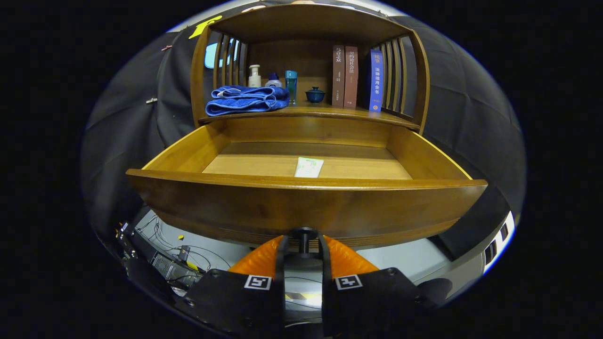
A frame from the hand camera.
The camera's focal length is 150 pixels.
* **the spot at pixel (369, 169) range from camera:** 340 millimetres.
* **front-most of the folded blue towel seen at (248, 99), the teal cup seen at (290, 84):** The folded blue towel.
* **the small blue lidded bowl seen at (314, 95) distance from lens:** 464 millimetres.
* **camera-nearest of the wooden drawer seen at (306, 202) and the white pump bottle seen at (255, 76):** The wooden drawer.
* **proximity winner the spot at pixel (398, 202) vs the spot at pixel (262, 71):** The spot at pixel (398, 202).
* **camera range to the spot at pixel (342, 113):** 304 millimetres.
* **the spot at pixel (344, 271) vs the spot at pixel (346, 125) closest:** The spot at pixel (344, 271).
* **lens-to-spot at pixel (264, 118) distance:** 403 millimetres.
